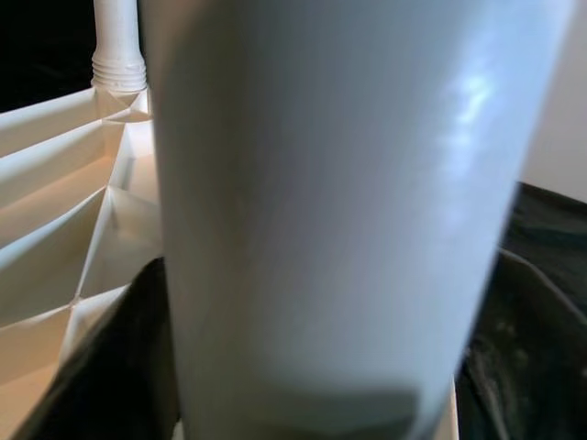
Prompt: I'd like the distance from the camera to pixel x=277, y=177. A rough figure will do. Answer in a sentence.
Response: In this image, the depth of pixel x=277, y=177 is roughly 5 cm.

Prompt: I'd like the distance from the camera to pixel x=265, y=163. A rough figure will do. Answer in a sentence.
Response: In this image, the depth of pixel x=265, y=163 is roughly 5 cm.

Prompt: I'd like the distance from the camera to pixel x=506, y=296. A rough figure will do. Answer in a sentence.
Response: In this image, the depth of pixel x=506, y=296 is roughly 7 cm.

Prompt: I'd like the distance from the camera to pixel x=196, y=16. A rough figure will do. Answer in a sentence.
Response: In this image, the depth of pixel x=196, y=16 is roughly 4 cm.

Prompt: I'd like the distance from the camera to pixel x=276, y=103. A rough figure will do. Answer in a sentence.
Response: In this image, the depth of pixel x=276, y=103 is roughly 4 cm.

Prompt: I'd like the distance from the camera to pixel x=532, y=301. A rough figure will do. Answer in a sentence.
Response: In this image, the depth of pixel x=532, y=301 is roughly 6 cm.

